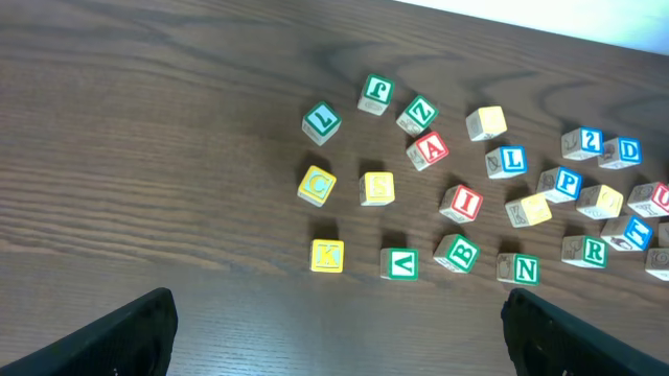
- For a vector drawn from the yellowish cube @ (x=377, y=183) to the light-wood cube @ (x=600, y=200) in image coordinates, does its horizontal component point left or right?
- Right.
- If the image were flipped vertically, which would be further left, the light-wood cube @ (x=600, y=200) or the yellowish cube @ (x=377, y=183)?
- The yellowish cube.
